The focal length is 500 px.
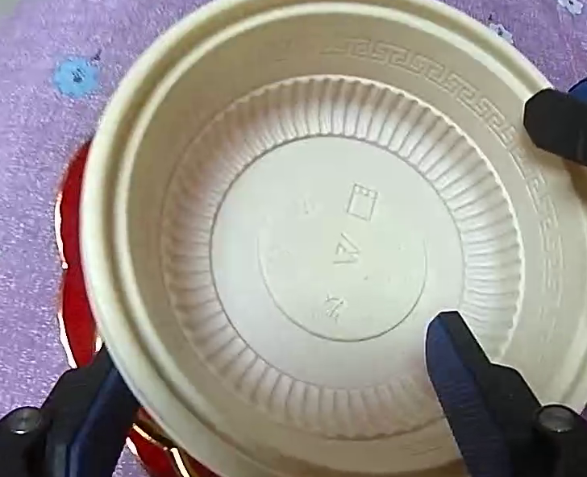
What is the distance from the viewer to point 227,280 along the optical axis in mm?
135

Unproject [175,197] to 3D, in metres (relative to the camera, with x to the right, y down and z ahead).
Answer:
(-0.031, -0.011, 0.129)

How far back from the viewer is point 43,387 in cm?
16.5

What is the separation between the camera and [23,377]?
6.45 inches

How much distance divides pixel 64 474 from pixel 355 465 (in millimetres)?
64

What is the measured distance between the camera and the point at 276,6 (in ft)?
0.431

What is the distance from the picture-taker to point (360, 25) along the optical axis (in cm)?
13.8

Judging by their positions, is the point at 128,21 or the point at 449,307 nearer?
the point at 449,307

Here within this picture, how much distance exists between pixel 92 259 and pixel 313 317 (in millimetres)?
64

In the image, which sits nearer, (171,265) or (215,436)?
(215,436)

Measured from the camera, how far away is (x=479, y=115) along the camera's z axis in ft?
0.484

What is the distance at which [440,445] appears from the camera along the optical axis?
11.7 centimetres

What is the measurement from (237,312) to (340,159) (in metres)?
0.057

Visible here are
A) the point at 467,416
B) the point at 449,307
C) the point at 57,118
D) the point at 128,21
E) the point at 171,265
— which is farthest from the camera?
the point at 128,21

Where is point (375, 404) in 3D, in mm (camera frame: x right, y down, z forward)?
(22, 46, 130)

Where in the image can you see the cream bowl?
[343,227]

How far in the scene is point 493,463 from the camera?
77 mm

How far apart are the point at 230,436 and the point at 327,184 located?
0.081m
